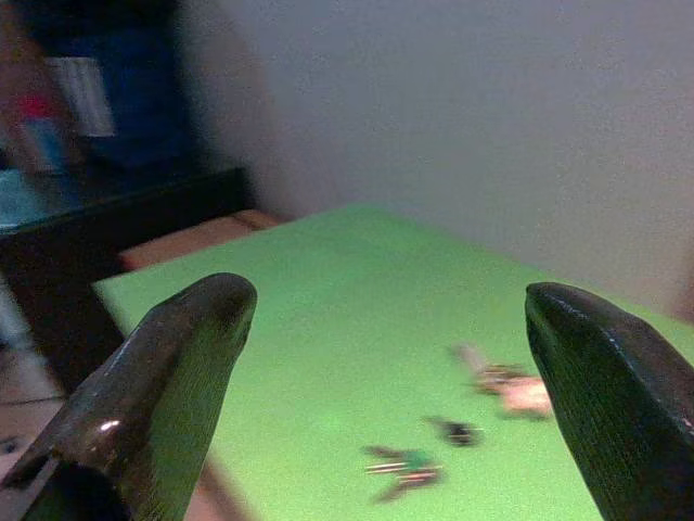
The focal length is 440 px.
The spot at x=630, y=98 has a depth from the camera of 16.6 inches.
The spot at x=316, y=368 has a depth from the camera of 16.2 inches.
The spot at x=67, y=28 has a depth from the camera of 35.0 inches.
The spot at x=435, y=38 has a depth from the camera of 21.6 inches.
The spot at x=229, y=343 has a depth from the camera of 3.5 inches.
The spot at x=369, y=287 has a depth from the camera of 20.8 inches.
